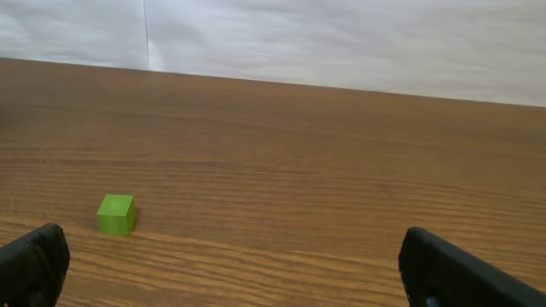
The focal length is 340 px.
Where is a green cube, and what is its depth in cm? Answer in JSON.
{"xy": [116, 214], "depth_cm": 30.7}
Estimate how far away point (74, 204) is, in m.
0.348
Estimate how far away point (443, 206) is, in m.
0.370
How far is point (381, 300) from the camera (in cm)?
27.0
